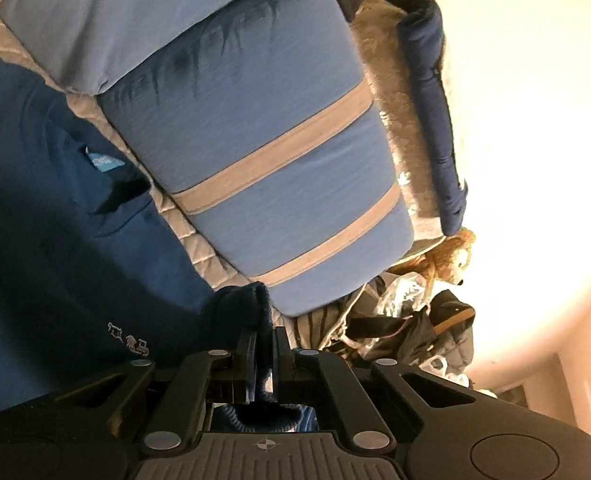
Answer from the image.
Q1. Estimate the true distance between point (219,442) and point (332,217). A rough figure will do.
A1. Roughly 513 mm

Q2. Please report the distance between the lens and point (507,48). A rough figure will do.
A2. Roughly 674 mm

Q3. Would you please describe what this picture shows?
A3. A black gripper is holding part of a dark blue garment on a quilted cover, beside blue cushions, one with tan stripes, with a teddy bear and a pile of assorted items further back.

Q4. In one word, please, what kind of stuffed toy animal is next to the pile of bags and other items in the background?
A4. Bear

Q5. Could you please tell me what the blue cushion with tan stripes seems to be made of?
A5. Soft fabric

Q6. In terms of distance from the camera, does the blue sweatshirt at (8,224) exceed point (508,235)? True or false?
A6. False

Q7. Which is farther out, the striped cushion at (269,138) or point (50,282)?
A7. The striped cushion at (269,138)

